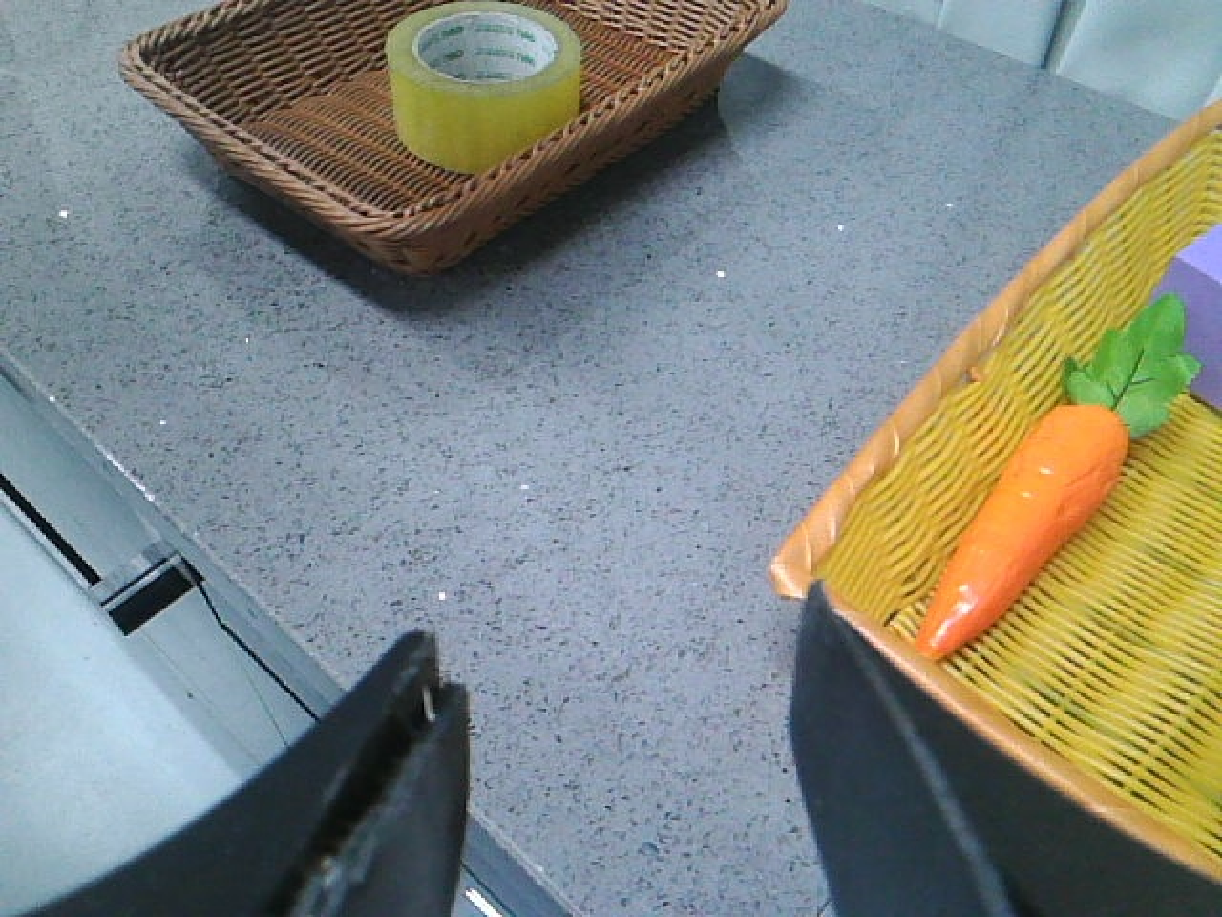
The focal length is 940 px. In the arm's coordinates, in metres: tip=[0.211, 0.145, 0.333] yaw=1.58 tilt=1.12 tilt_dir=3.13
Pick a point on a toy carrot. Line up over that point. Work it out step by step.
Toy carrot: at (1062, 472)
Where the gripper would land: below the picture
Error right in the picture ≈ 0.182 m
Error up in the picture ≈ 0.188 m
Picture right, in the arm's axes = (cos(yaw), sin(yaw)) = (cos(1.58), sin(1.58)) = (-0.009, 1.000)
Picture up, in the arm's axes = (-sin(yaw), cos(yaw)) = (-1.000, -0.009)
Move = error right × picture right + error up × picture up = 0.182 × (-0.009, 1.000) + 0.188 × (-1.000, -0.009) = (-0.190, 0.180) m
New position = tip + move = (0.211, 0.145) + (-0.190, 0.180) = (0.021, 0.325) m
Length of the move = √((-0.190)² + 0.180²) = 0.262 m
Lined up before the move (within 0.02 m)? 0.262 ≥ 0.02, so no
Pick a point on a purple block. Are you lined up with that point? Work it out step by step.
Purple block: at (1194, 276)
Where the gripper would land: below the picture
Error right in the picture ≈ 0.259 m
Error up in the picture ≈ 0.277 m
Picture right, in the arm's axes = (cos(yaw), sin(yaw)) = (cos(1.58), sin(1.58)) = (-0.009, 1.000)
Picture up, in the arm's axes = (-sin(yaw), cos(yaw)) = (-1.000, -0.009)
Move = error right × picture right + error up × picture up = 0.259 × (-0.009, 1.000) + 0.277 × (-1.000, -0.009) = (-0.279, 0.257) m
New position = tip + move = (0.211, 0.145) + (-0.279, 0.257) = (-0.068, 0.402) m
Length of the move = √((-0.279)² + 0.257²) = 0.379 m
Lined up (within 0.02 m)? 0.379 ≥ 0.02, so no
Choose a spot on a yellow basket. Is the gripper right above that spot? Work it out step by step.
Yellow basket: at (1093, 682)
Where the gripper would land: below the picture
Error right in the picture ≈ 0.182 m
Error up in the picture ≈ 0.118 m
Picture right, in the arm's axes = (cos(yaw), sin(yaw)) = (cos(1.58), sin(1.58)) = (-0.009, 1.000)
Picture up, in the arm's axes = (-sin(yaw), cos(yaw)) = (-1.000, -0.009)
Move = error right × picture right + error up × picture up = 0.182 × (-0.009, 1.000) + 0.118 × (-1.000, -0.009) = (-0.120, 0.181) m
New position = tip + move = (0.211, 0.145) + (-0.120, 0.181) = (0.091, 0.326) m
Length of the move = √((-0.120)² + 0.181²) = 0.217 m
Lined up (within 0.02 m)? 0.217 ≥ 0.02, so no
